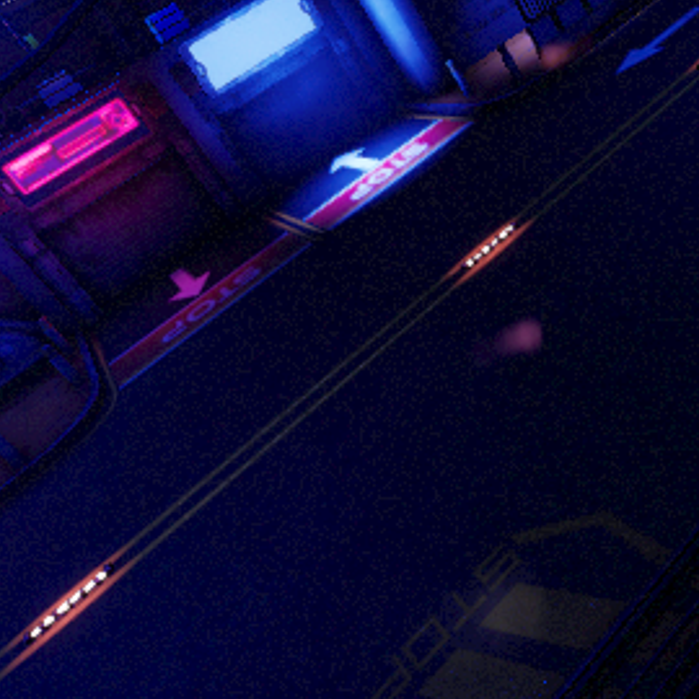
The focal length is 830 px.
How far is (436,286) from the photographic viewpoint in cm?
1370

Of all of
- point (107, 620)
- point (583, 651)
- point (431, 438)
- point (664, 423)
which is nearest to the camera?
point (583, 651)

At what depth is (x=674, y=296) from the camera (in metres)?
9.68

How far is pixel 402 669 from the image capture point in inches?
325

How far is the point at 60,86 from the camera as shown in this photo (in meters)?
21.9

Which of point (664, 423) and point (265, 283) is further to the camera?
point (265, 283)

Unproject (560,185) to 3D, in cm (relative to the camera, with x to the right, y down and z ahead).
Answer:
(365, -284, 1389)

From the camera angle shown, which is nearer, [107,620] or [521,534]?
[521,534]

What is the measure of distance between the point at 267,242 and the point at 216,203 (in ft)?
12.9

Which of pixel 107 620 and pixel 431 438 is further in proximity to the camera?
pixel 107 620

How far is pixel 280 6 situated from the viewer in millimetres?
21923

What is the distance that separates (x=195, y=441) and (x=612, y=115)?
30.4ft

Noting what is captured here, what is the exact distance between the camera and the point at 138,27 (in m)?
26.8

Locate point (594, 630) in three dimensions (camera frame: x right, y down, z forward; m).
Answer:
(2.06, 2.28, 7.18)

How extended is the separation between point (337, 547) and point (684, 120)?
8.72 m

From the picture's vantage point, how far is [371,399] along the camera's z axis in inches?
479

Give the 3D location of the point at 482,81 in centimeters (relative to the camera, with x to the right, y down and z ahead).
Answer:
(343, -705, 2090)

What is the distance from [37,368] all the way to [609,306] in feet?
49.9

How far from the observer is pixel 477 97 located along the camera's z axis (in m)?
20.0

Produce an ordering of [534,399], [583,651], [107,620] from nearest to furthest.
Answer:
[583,651] < [534,399] < [107,620]

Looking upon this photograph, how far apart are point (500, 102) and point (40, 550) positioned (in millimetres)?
12475

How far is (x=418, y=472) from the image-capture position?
1027 centimetres

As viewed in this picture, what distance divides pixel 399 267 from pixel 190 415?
13.8ft
